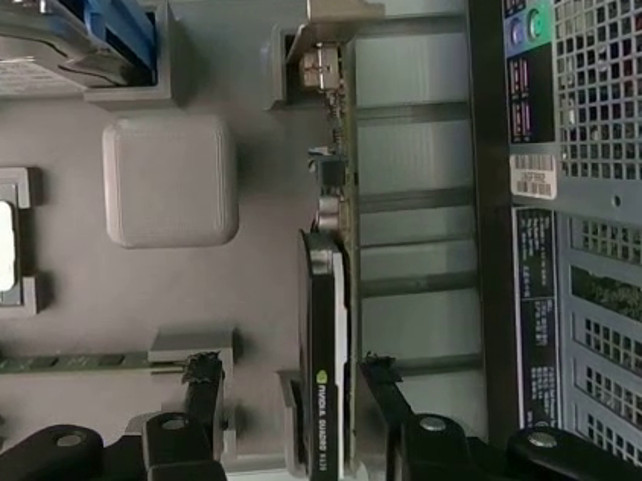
What distance is the grey holder located at x=230, y=57 from the camera at?
A. 26 centimeters B. 54 centimeters
Answer: A. 26 centimeters
How far would I have to move to get from the on-edge gpu located at x=326, y=344 to the grey holder located at x=230, y=57 in a straight line?
A. 25 centimeters B. 82 centimeters C. 13 centimeters D. 45 centimeters
Answer: C. 13 centimeters
Looking at this photo, what's the depth of the computer case located at x=624, y=57?
A. 19 centimeters B. 40 centimeters C. 9 centimeters D. 4 centimeters
Answer: A. 19 centimeters
Work out how far pixel x=197, y=258 is from the camera's viewpoint.
A. 8 centimeters B. 15 centimeters C. 27 centimeters D. 48 centimeters
Answer: C. 27 centimeters
Need depth of the silver bracket located at x=332, y=11 from the camera.
A. 9 centimeters B. 24 centimeters C. 14 centimeters
Answer: C. 14 centimeters
Out of pixel x=478, y=81 and pixel x=598, y=186, which is closer in?
A. pixel x=478, y=81 B. pixel x=598, y=186
Answer: B. pixel x=598, y=186
What's the distance to the on-edge gpu located at x=326, y=344 from the camera position?
A. 11 centimeters B. 20 centimeters
Answer: B. 20 centimeters
